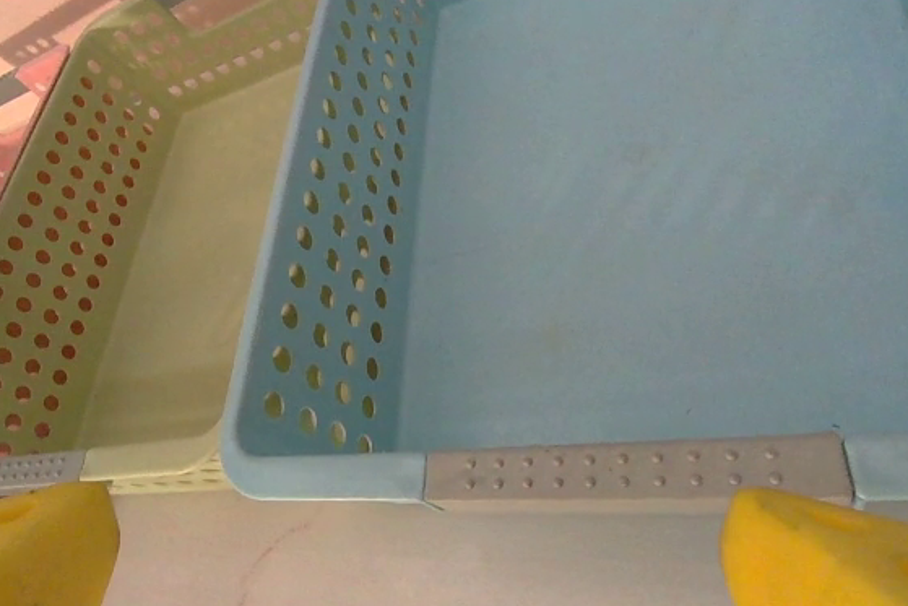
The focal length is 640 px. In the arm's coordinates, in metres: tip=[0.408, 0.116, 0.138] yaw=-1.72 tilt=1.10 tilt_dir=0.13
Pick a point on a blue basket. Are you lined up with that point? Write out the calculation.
Blue basket: pixel (601, 215)
Going straight down, the gripper lands at: (617, 602)
Error right in the picture ≈ 0.017 m (as if seen from straight overhead; perspective puts the point's pixel left of the landing spot)
Error up in the picture ≈ 0.134 m
Picture right, in the arm's axes = (cos(yaw), sin(yaw)) = (cos(-1.72), sin(-1.72)) = (-0.149, -0.989)
Picture up, in the arm's axes = (-sin(yaw), cos(yaw)) = (0.989, -0.149)
Move = error right × picture right + error up × picture up = 0.017 × (-0.149, -0.989) + 0.134 × (0.989, -0.149) = (0.130, -0.037) m
Target = tip + move = (0.408, 0.116) + (0.130, -0.037) = (0.538, 0.079) m
Length of the move = √(0.130² + (-0.037)²) = 0.135 m
Lined up (within 0.02 m)? 0.135 ≥ 0.02, so no
